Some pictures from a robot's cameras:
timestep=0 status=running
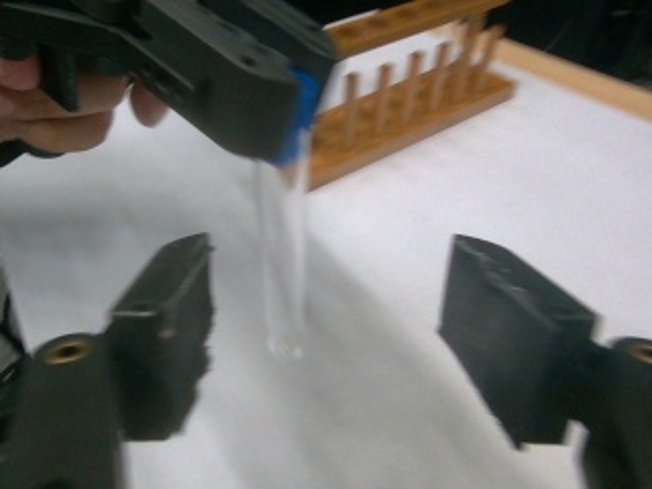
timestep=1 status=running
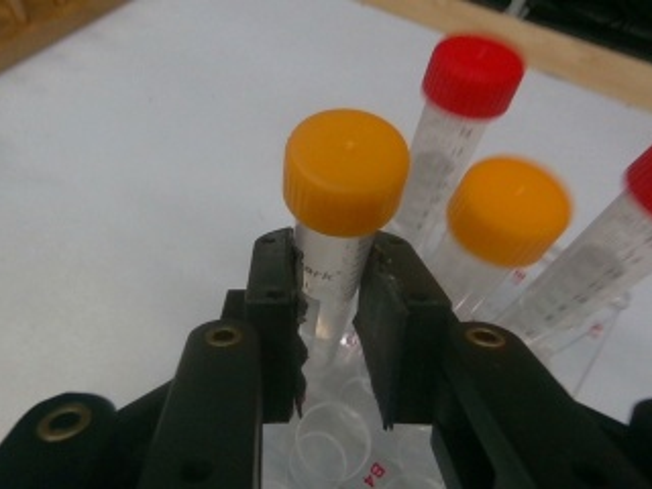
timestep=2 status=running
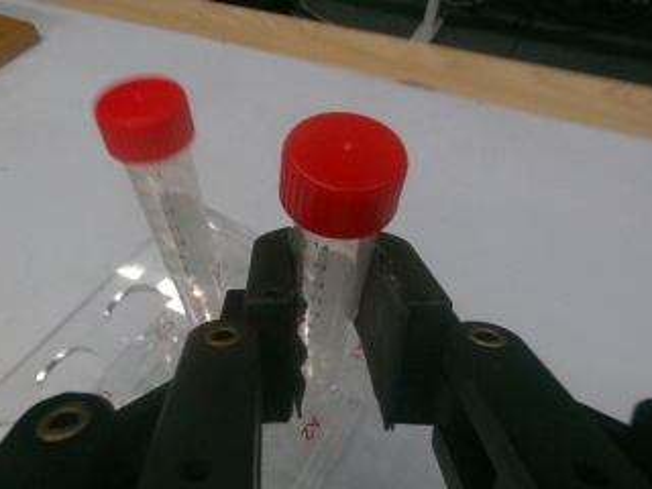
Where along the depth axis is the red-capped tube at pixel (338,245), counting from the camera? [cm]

6.8

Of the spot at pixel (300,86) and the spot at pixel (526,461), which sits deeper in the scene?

spot at pixel (300,86)

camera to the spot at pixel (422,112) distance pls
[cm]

30.0

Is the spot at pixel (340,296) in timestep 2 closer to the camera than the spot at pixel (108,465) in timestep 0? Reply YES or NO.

NO

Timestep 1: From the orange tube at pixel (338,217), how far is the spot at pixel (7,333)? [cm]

18.7

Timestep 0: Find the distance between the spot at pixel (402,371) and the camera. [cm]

23.6

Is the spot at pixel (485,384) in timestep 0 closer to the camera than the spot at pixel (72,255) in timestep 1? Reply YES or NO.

YES

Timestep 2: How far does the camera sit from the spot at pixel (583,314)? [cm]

21.2

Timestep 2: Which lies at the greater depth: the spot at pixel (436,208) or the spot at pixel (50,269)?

spot at pixel (436,208)

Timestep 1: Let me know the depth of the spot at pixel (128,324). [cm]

18.7

